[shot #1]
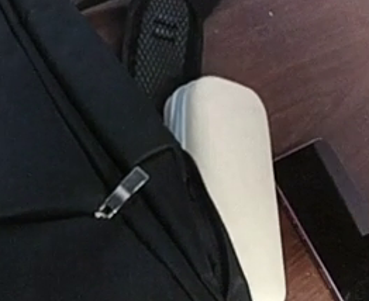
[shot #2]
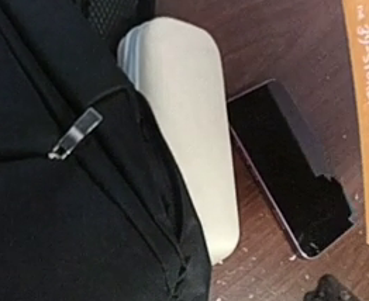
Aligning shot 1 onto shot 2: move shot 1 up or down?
up
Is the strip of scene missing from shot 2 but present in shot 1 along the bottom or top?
top
